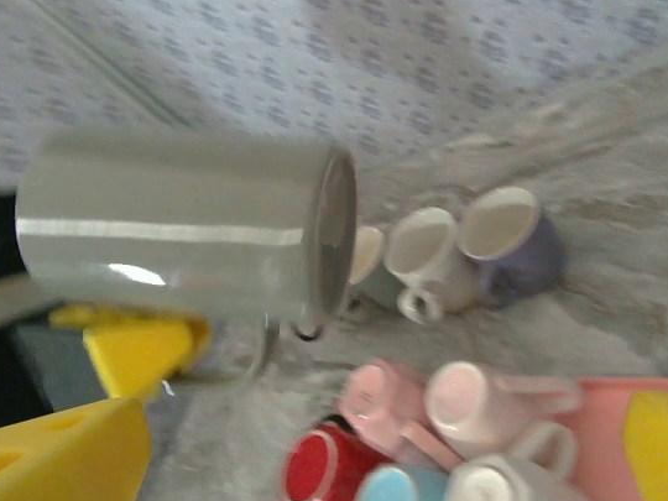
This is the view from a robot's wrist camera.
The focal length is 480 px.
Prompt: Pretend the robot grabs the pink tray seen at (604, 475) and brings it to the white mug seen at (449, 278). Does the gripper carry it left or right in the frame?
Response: Left

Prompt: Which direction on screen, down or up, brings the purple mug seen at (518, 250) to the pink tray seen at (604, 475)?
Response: Down

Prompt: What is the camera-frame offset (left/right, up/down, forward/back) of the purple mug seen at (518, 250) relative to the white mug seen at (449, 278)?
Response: 56 mm right, 32 mm up and 60 mm back

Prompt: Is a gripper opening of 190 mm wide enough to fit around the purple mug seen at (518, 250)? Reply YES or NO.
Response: YES

